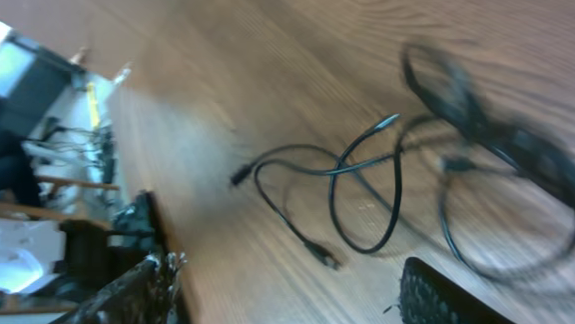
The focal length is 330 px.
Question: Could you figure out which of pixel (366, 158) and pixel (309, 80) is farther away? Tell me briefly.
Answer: Comparing pixel (366, 158) with pixel (309, 80), the object at greater depth is pixel (309, 80).

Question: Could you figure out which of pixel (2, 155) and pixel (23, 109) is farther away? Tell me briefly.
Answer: Comparing pixel (2, 155) with pixel (23, 109), the object at greater depth is pixel (23, 109).

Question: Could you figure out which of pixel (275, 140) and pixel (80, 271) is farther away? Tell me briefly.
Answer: Comparing pixel (275, 140) with pixel (80, 271), the object at greater depth is pixel (275, 140).

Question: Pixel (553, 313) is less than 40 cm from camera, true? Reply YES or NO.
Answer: YES

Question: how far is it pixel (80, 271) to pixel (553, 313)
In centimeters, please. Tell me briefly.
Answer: Between pixel (80, 271) and pixel (553, 313), the distance is 45.3 cm.

